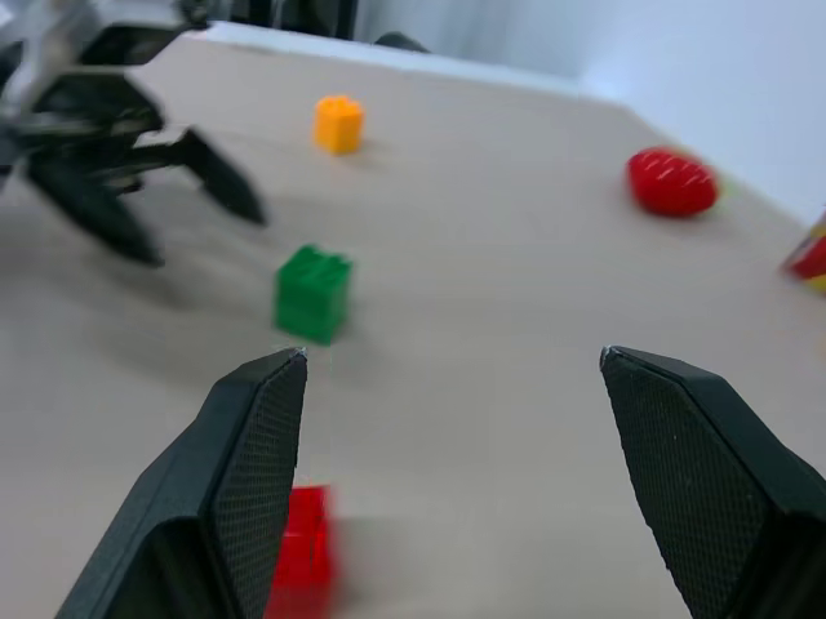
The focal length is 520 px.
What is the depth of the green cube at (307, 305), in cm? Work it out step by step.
Actual size: about 4.3 cm
Edge pixels: (298, 334), (325, 253)
Apparent size = sqrt((325 - 298)^2 + (334 - 253)^2) = 85 px
Distance from the camera = focal length * actual size / apparent size = 520 * 4.3 / 85 = 26.3 cm
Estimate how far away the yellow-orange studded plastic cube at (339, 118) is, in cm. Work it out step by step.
Actual size: about 4.8 cm
Edge pixels: (336, 154), (341, 96)
Apparent size = sqrt((341 - 336)^2 + (154 - 96)^2) = 58 px
Distance from the camera = focal length * actual size / apparent size = 520 * 4.8 / 58 = 43.0 cm
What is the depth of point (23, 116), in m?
0.220
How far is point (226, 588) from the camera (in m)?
0.062
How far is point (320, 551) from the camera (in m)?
0.147
